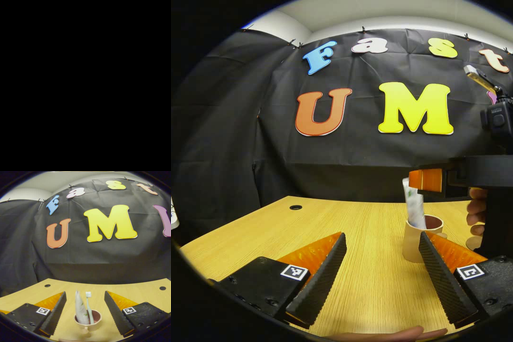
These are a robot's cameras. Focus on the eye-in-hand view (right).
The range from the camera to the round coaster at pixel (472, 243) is 21cm.
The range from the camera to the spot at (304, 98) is 73cm.
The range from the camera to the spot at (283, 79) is 71cm.
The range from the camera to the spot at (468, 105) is 48cm.
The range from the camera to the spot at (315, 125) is 71cm.
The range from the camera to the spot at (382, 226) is 39cm.
